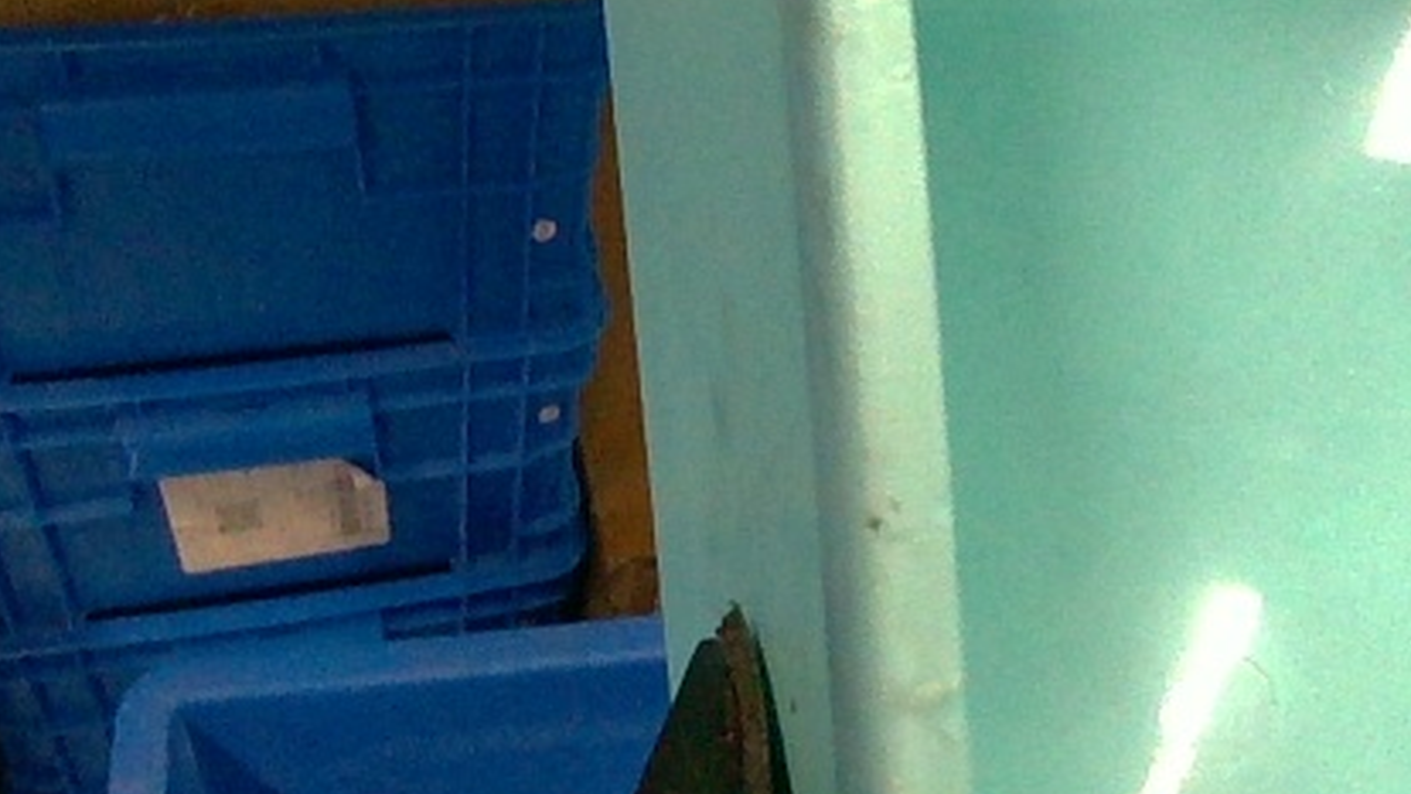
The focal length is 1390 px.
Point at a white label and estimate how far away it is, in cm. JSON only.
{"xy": [298, 509], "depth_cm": 62.6}
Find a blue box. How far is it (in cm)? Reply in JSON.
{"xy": [93, 199], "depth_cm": 50.0}
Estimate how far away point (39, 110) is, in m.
0.47
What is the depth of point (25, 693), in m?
0.66
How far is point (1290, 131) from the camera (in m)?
0.17
